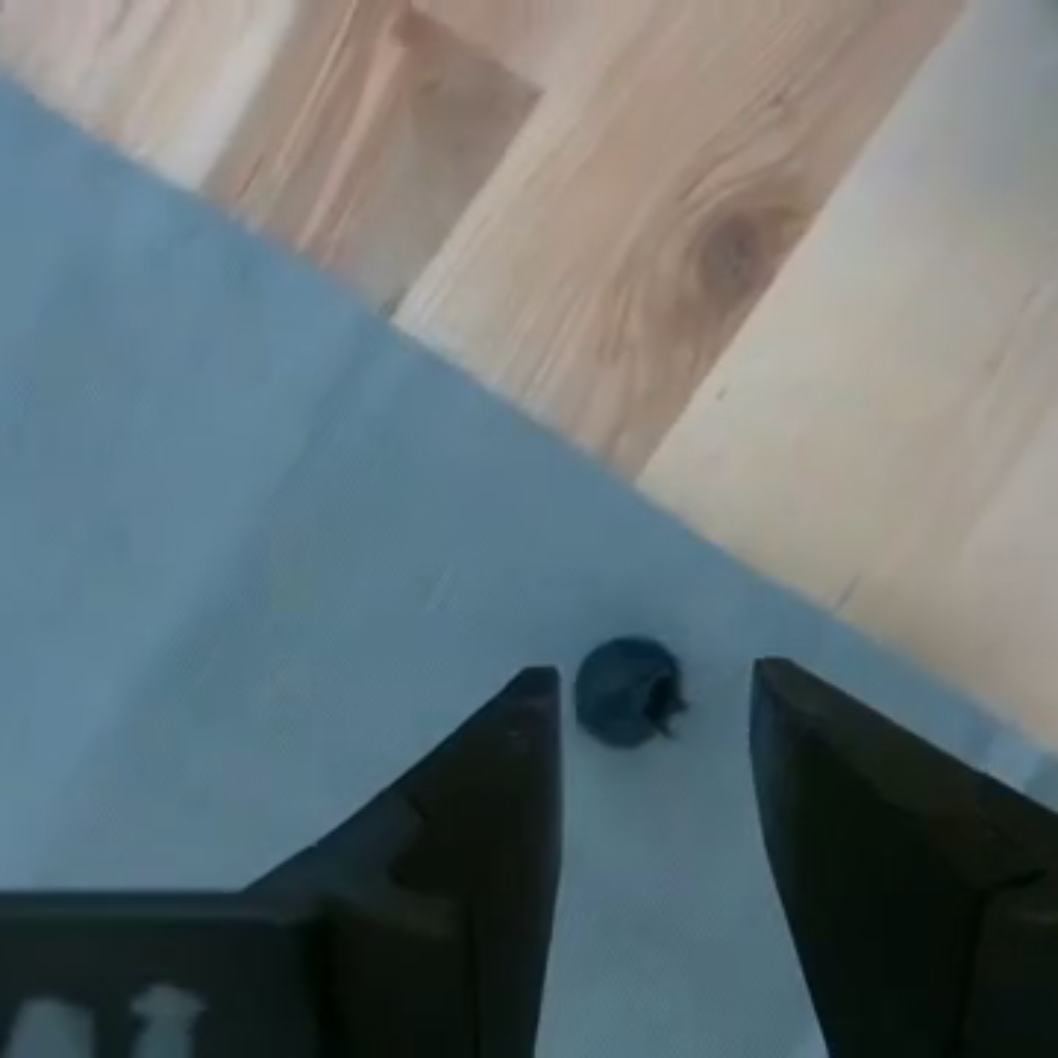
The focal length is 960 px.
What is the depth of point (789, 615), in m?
0.139
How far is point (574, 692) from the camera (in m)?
0.139
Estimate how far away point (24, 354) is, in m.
0.142
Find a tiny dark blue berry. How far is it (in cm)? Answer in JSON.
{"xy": [633, 697], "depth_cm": 13.7}
